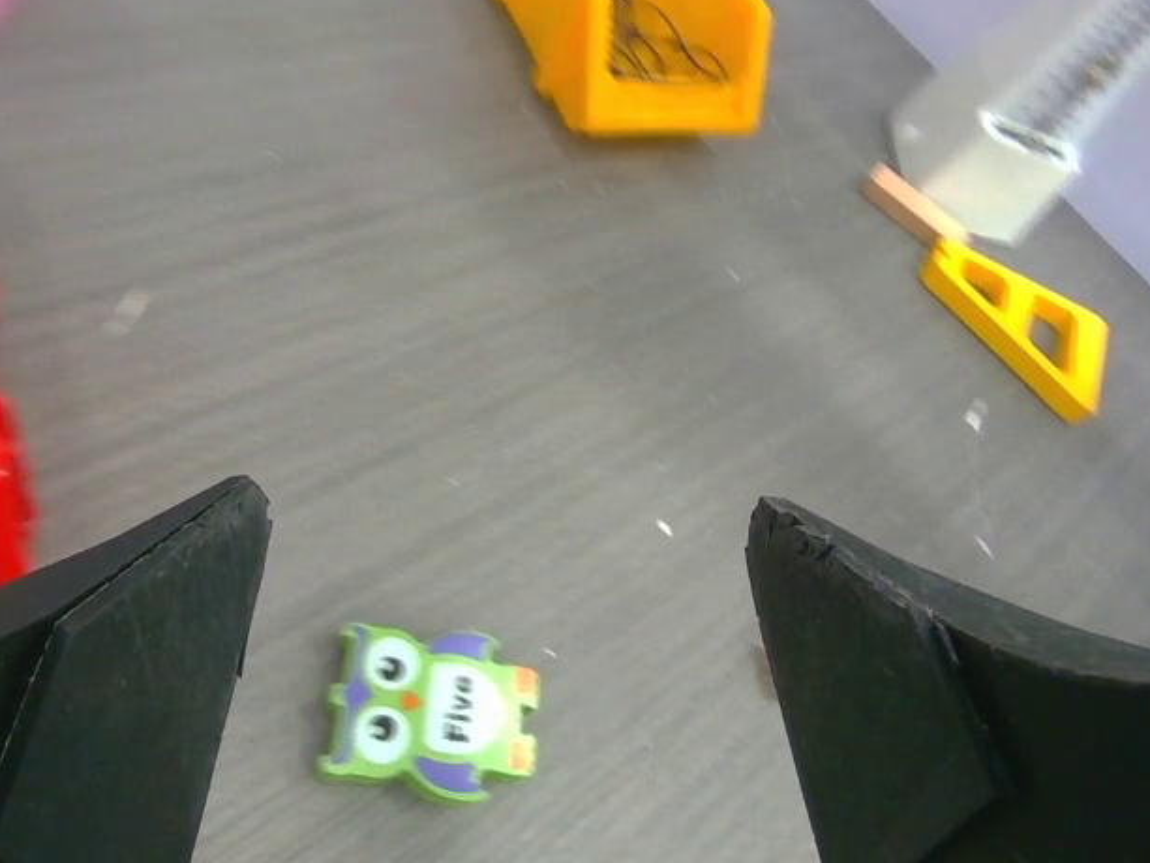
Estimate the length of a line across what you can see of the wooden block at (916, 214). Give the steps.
Physical size ≈ 6.6 cm
Opposite edges: (869, 177), (949, 239)
Size in the image = sqrt((949 - 869)^2 + (239 - 177)^2) = 101 px
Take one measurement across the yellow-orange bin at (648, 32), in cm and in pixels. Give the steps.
Physical size ≈ 13.8 cm
Opposite edges: (529, 49), (768, 49)
Size in the image = 768 - 529 = 239 px
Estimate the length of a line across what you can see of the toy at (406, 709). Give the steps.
Physical size ≈ 6.4 cm
Opposite edges: (328, 699), (519, 725)
Size in the image = sqrt((519 - 328)^2 + (725 - 699)^2) = 193 px
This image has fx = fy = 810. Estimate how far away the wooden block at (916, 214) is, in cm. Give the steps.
Depth = focal length * physical size / size in the image = 810 * 6.6 / 101 = 52.9 cm
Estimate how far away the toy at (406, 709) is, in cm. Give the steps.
Depth = focal length * physical size / size in the image = 810 * 6.4 / 193 = 26.9 cm
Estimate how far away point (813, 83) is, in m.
0.598
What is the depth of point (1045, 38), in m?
0.486
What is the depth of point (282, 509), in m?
0.301
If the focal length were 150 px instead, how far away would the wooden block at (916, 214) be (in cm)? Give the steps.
Depth = focal length * physical size / size in the image = 150 * 6.6 / 101 = 9.8 cm
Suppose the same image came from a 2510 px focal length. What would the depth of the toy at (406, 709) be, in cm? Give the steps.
Depth = focal length * physical size / size in the image = 2510 * 6.4 / 193 = 83.2 cm
